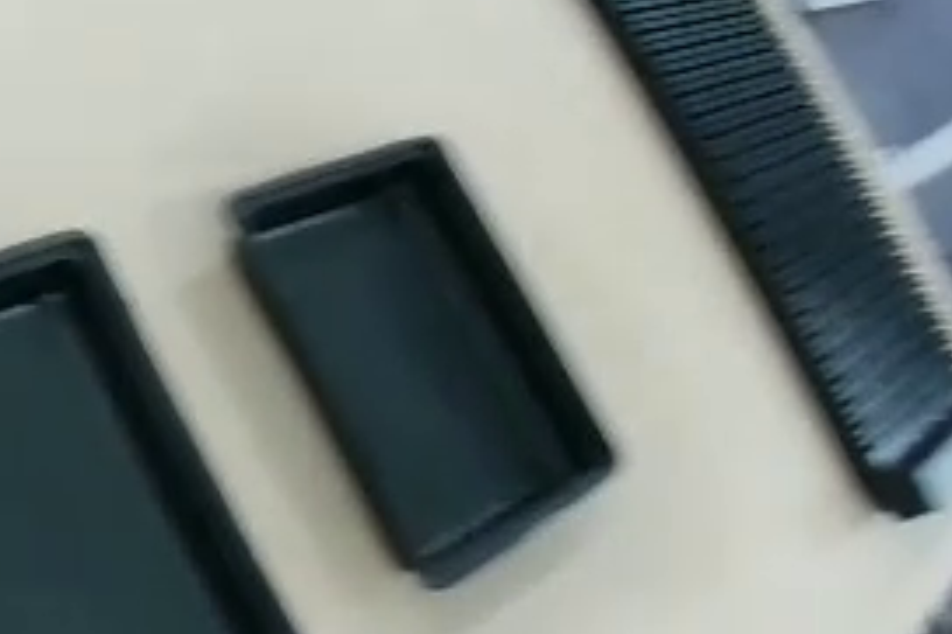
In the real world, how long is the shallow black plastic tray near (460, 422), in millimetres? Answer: I'd say 189 millimetres.
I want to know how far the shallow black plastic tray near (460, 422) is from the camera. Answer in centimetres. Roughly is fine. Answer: That's 59 centimetres.
